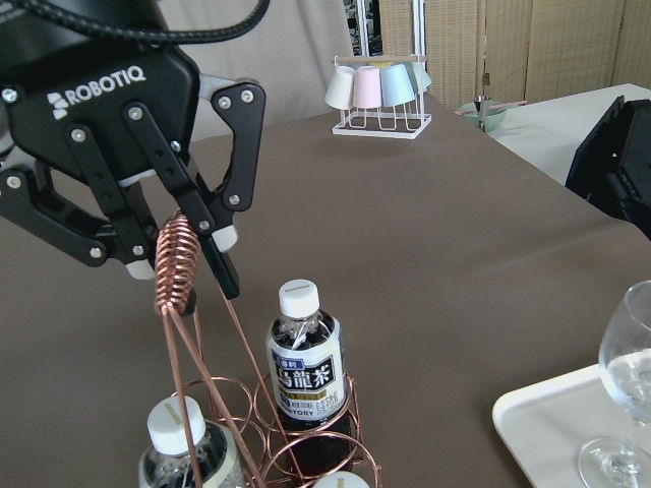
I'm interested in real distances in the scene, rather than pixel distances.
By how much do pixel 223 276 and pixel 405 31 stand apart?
179.8cm

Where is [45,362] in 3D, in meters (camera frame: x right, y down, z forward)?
(-0.393, 0.168, 0.655)

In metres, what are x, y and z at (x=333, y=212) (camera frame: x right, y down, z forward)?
(0.012, -0.056, 0.891)

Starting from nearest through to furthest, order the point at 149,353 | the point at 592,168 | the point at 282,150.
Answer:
the point at 149,353, the point at 592,168, the point at 282,150

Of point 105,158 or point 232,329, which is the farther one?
point 232,329

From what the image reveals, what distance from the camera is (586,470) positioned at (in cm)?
42.5

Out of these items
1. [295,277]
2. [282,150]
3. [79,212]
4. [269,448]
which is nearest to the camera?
[79,212]

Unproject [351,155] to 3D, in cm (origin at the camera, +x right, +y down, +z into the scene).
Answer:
(5.8, -20.6, 110.4)

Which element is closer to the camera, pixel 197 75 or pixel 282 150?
pixel 197 75

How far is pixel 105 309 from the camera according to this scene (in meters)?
0.738

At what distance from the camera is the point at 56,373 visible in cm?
63.2

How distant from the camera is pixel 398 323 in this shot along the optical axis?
24.36 inches

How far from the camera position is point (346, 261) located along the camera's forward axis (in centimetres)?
75.2

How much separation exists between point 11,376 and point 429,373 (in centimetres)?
55.8

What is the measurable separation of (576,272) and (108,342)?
0.664m

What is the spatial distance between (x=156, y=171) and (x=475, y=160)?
2.885 feet

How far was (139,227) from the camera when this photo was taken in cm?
22.0

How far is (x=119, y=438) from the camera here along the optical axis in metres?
0.528

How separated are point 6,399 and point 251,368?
324mm

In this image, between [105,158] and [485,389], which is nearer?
[105,158]

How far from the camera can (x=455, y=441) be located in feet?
1.538

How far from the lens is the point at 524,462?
439 mm

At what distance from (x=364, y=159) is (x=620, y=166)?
0.504 m
